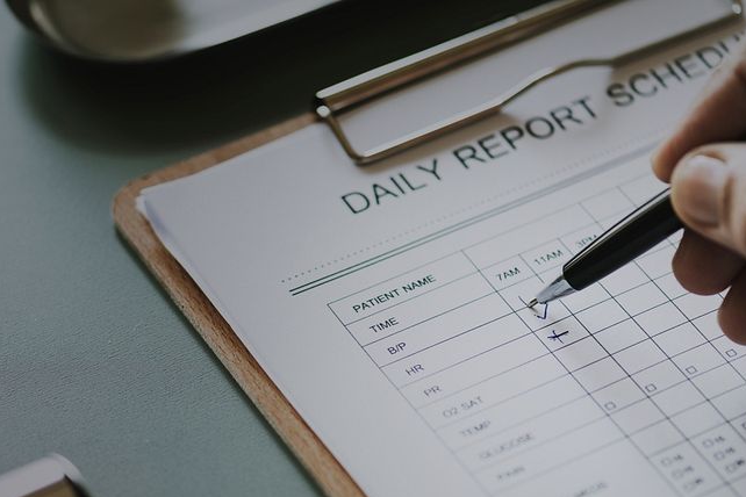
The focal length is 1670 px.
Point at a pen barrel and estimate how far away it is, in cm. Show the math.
Pixel: (623, 242)
Endpoints: (567, 281), (673, 208)
Span in pixels = √((673 - 567)² + (281 - 208)²) = 129 px
True span ≈ 2.7 cm
Distance = focal length × true span / span in pixels = 1670 × 2.7 / 129 = 35.0 cm
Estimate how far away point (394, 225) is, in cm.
38.7
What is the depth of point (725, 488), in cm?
33.2
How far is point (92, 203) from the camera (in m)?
0.404
